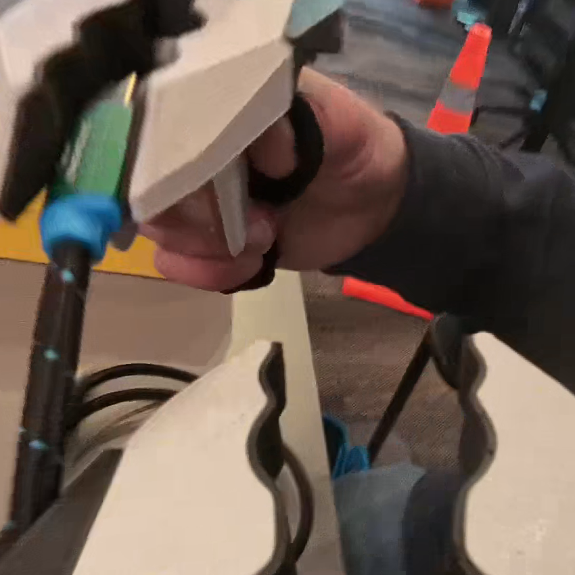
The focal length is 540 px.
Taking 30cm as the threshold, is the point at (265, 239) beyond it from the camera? no
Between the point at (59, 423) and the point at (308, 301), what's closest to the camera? point at (59, 423)
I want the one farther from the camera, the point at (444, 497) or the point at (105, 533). point at (444, 497)
